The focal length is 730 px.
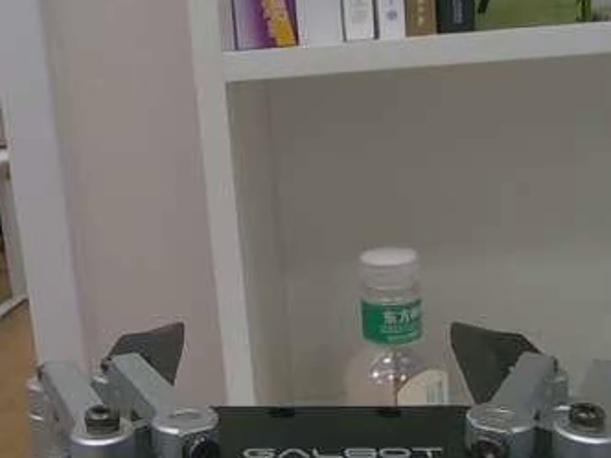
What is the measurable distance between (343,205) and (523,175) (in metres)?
0.169

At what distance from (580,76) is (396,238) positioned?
0.223 meters

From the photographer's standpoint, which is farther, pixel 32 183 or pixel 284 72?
pixel 32 183

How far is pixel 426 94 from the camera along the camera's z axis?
2.173ft

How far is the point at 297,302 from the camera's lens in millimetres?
715

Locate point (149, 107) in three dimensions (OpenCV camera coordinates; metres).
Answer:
(-0.150, -0.117, 0.685)

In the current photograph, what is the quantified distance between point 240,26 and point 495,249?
0.346 metres

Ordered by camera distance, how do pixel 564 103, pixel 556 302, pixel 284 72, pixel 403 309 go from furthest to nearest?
pixel 556 302 → pixel 564 103 → pixel 403 309 → pixel 284 72

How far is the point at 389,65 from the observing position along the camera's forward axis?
1.401 feet

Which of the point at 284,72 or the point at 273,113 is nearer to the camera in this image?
the point at 284,72

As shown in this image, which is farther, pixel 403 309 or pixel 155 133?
pixel 155 133

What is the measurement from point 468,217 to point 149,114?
1.044 ft

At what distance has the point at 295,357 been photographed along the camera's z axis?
2.391 feet

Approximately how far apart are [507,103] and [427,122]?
0.240 feet

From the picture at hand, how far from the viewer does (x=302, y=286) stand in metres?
0.711

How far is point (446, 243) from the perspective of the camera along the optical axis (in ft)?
2.280

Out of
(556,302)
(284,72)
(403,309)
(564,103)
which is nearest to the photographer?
(284,72)

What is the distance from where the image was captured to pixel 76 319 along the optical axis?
728 mm

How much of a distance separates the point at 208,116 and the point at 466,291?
14.38 inches

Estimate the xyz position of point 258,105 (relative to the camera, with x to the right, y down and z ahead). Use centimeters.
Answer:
(-4.0, -10.4, 60.3)

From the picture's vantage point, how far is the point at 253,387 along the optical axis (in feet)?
1.568

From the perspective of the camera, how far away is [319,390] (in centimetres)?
73.4

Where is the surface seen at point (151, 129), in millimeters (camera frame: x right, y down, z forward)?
(-149, -96, 690)
